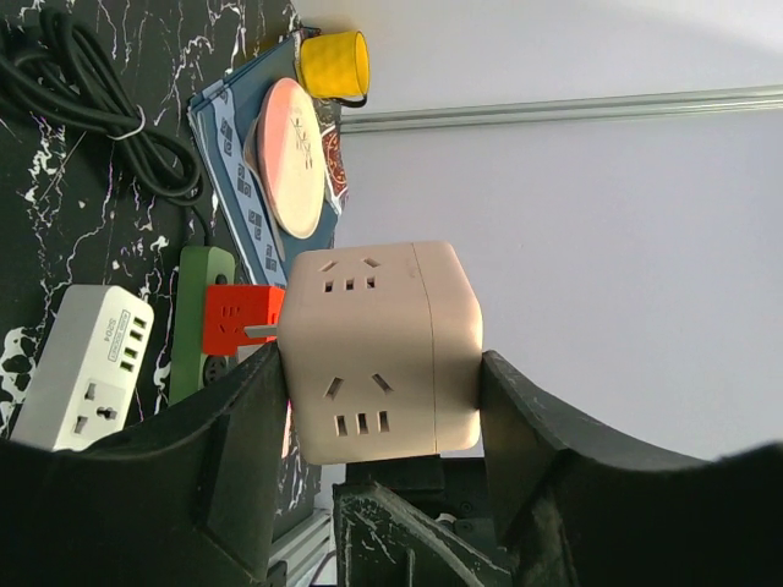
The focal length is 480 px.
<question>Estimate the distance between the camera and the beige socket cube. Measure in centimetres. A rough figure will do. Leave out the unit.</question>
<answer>13</answer>
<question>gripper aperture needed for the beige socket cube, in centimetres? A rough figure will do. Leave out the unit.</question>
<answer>5</answer>
